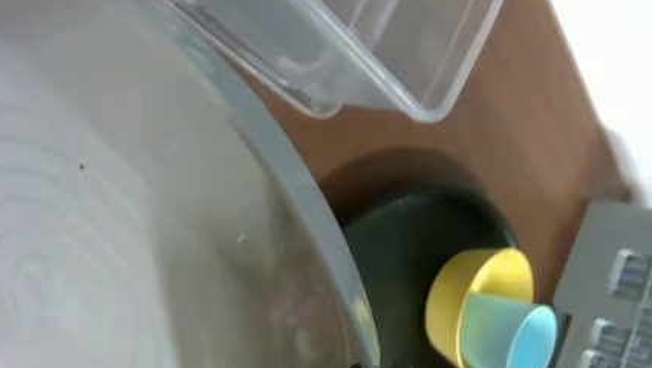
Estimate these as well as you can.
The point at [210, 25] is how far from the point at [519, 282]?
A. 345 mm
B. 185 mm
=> A
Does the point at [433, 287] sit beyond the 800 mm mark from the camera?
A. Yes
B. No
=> B
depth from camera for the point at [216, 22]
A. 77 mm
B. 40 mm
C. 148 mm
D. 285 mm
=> D
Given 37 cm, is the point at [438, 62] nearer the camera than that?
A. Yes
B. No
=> A
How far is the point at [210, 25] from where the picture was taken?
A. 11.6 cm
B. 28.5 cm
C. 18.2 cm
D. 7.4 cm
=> B
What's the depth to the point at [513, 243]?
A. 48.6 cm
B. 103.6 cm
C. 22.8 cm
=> A
